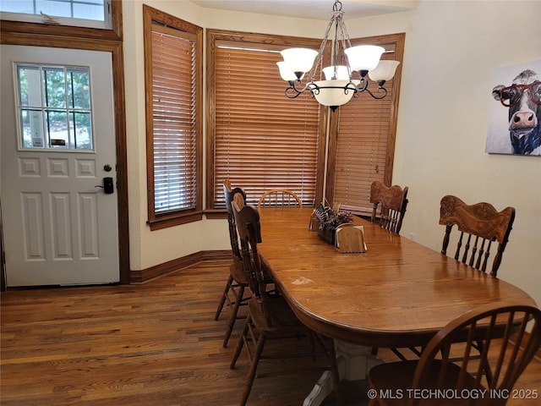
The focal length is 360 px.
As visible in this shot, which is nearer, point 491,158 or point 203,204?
point 491,158

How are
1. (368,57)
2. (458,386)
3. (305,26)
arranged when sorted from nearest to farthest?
(458,386), (368,57), (305,26)

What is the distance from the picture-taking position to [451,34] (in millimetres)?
3094

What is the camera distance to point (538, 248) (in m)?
2.34

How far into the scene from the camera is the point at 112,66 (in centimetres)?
299

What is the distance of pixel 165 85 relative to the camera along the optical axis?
3.36 metres

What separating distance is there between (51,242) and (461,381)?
10.5ft

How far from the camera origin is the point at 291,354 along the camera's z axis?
1.84m

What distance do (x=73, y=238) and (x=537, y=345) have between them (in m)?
3.28

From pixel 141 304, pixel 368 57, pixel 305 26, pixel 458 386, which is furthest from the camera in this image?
pixel 305 26

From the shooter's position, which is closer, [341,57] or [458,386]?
[458,386]

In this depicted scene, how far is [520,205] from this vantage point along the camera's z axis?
247cm

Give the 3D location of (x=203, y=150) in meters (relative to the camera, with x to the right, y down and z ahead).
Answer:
(-0.71, -0.55, 3.82)

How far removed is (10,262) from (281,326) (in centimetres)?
263

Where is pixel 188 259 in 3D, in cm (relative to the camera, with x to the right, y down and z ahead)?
(-86, 60, 382)

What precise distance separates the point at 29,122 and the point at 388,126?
3.31m

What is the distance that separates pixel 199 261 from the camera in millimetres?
3941

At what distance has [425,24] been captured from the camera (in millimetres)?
3383

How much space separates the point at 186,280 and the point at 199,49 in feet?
7.46

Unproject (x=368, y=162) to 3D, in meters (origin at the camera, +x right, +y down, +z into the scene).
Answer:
(1.07, -0.44, 3.92)

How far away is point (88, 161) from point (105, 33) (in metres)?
1.06

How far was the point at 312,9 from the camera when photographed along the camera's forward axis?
352 centimetres
